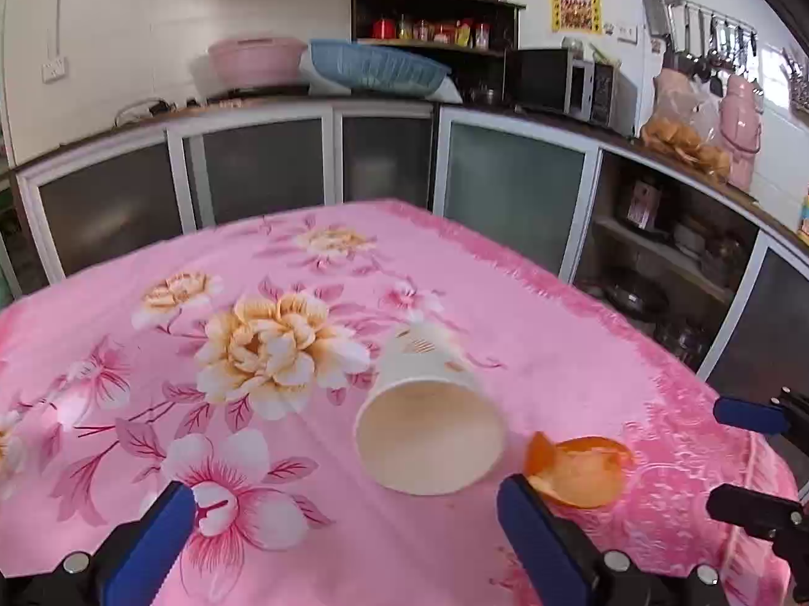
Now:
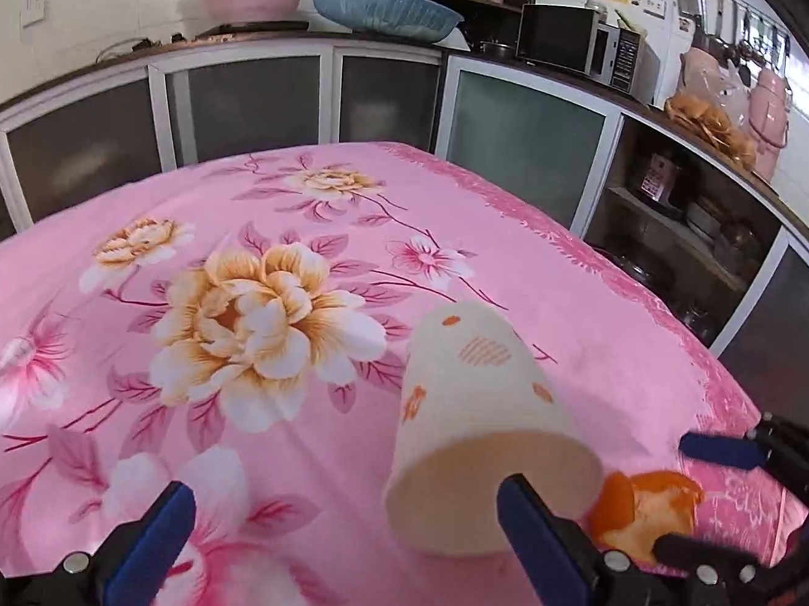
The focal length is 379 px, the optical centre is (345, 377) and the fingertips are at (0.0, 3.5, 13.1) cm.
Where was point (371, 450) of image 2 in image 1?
[355, 429]
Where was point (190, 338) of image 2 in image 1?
[226, 360]
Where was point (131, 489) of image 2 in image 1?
[183, 458]
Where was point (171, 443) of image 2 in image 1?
[214, 427]
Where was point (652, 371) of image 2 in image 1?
[600, 372]
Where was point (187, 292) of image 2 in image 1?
[221, 328]
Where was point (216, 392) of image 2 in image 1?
[246, 395]
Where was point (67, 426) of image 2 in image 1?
[131, 419]
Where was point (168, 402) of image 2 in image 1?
[211, 401]
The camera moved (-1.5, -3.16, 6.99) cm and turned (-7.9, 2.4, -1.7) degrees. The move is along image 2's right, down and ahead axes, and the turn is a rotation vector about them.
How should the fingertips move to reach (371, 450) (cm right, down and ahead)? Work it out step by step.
In image 1: (355, 429)
Lens distortion: small
Corrected for the turn = (355, 429) rotated by (7.9, -2.4, 1.7) degrees = (338, 376)
Disparity in y = 376 - 450 = -74 px
Pixels from centre = 376 - 377 = -1 px
Depth = (focal length * move down - pixels from centre * move ahead) / disparity = (379 * (-3.16) - (-1) * 6.99) / (-74) = (-1197.64 - (-6.99)) / (-74) = -1190.65 / (-74) = 16.1 cm
Right of the camera = (x - centre x) * depth / focal length = (371 - 345) * 16.1 / 379 = 1.1 cm
Down from the camera = (y - centre y) * depth / focal length = (450 - 377) * 16.1 / 379 = 3.1 cm
From the fingertips = (right, down, depth) - fingertips = (1.1, 3.1, 16.1) - (0.0, 3.5, 13.1) = (1.1, -0.4, 3.0) cm
Between the fingers? no
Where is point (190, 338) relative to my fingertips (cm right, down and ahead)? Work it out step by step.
In image 1: (226, 360)
Lens distortion: small
Corrected for the turn = (226, 360) rotated by (7.9, -2.4, 1.7) degrees = (208, 302)
Disparity in y = 302 - 338 = -36 px
Pixels from centre = 302 - 377 = -75 px
Depth = (focal length * move down - pixels from centre * move ahead) / disparity = (379 * (-3.16) - (-75) * 6.99) / (-36) = (-1197.64 - (-524.25)) / (-36) = -673.39 / (-36) = 18.7 cm
Right of the camera: about -8.2 cm
Down from the camera: about -2.0 cm
From the fingertips = (right, down, depth) - fingertips = (-8.2, -2.0, 18.7) - (0.0, 3.5, 13.1) = (-8.2, -5.5, 5.6) cm
Between the fingers? no
